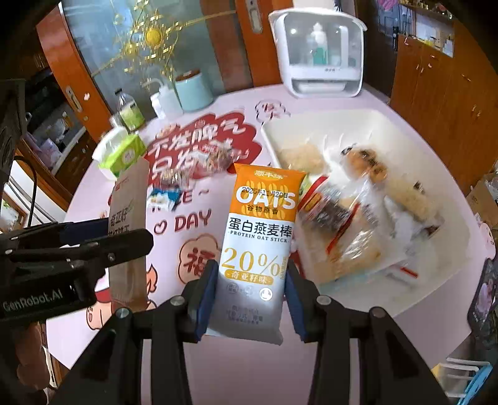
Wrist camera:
<question>Can the hand, opened 0.09 metres, get around the oat bar?</question>
<answer>yes</answer>
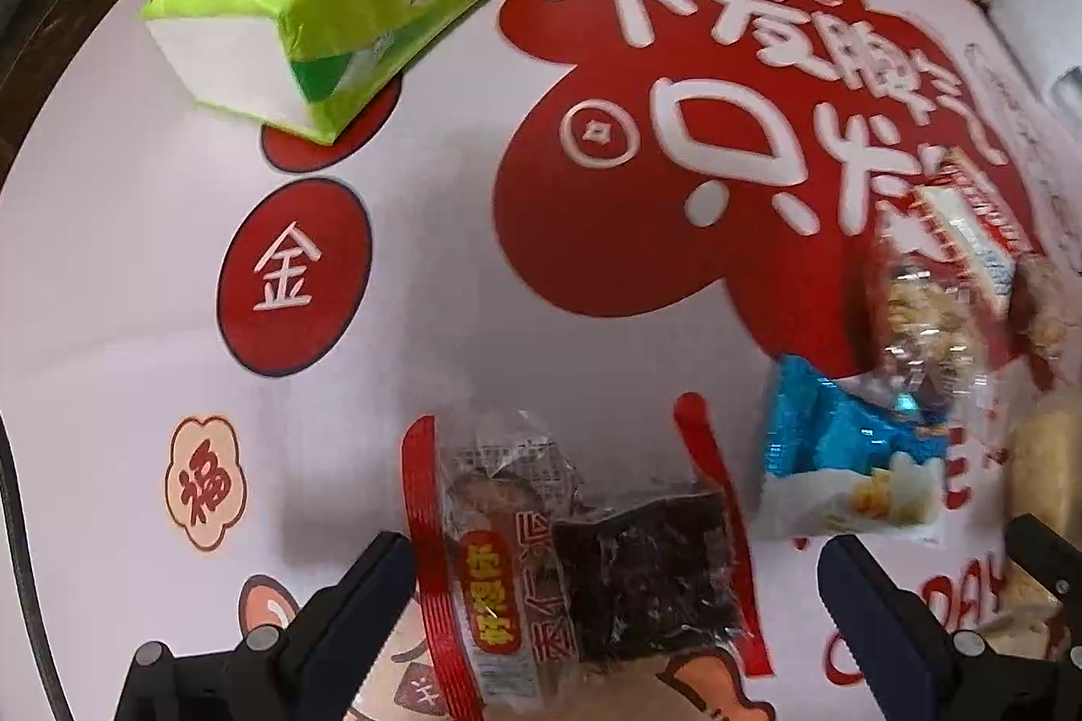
<question>Can the hand, opened 0.055 metres, get around the dark cake?</question>
<answer>yes</answer>
